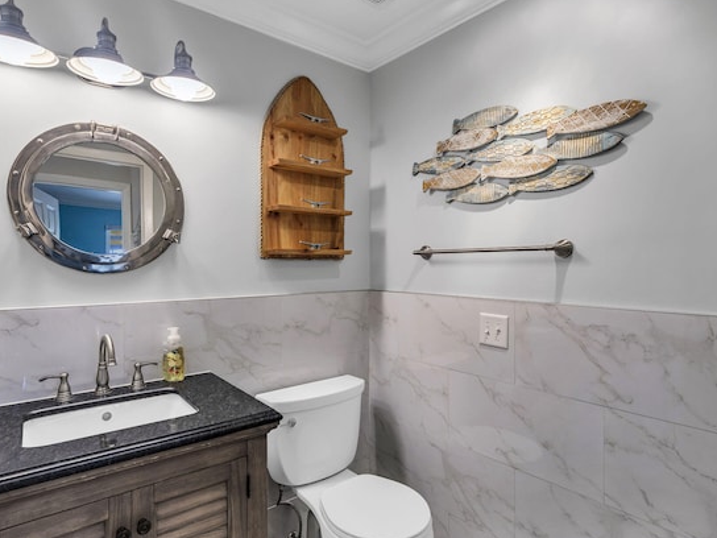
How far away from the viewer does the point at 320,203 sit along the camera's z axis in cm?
205

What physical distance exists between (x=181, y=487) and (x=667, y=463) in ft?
4.59

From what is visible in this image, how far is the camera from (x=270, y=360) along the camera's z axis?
195cm

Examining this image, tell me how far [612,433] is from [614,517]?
0.27m

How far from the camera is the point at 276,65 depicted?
6.47 ft

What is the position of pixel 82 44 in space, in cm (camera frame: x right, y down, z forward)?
(-96, -78, 152)

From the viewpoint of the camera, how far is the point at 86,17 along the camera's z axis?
4.98 ft

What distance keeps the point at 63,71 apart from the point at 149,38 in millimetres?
330

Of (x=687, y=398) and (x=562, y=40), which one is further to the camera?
(x=562, y=40)

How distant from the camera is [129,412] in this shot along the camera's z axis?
149 centimetres

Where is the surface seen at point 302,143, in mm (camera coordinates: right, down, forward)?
(-255, -579, 1987)

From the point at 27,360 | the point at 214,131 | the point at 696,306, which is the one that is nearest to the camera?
the point at 696,306

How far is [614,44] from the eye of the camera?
136cm

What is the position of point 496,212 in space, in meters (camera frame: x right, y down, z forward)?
(0.55, -0.22, 1.70)

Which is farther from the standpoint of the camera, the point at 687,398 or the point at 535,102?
the point at 535,102

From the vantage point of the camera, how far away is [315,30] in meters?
2.02

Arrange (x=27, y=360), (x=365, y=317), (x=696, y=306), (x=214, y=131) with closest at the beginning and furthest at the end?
(x=696, y=306), (x=27, y=360), (x=214, y=131), (x=365, y=317)

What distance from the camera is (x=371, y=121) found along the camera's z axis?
230 centimetres

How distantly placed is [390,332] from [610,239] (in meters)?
1.11

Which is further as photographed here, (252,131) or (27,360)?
(252,131)

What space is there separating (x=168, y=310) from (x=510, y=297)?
4.33 ft

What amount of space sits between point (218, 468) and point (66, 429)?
525 millimetres

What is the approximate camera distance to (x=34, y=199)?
56.9 inches
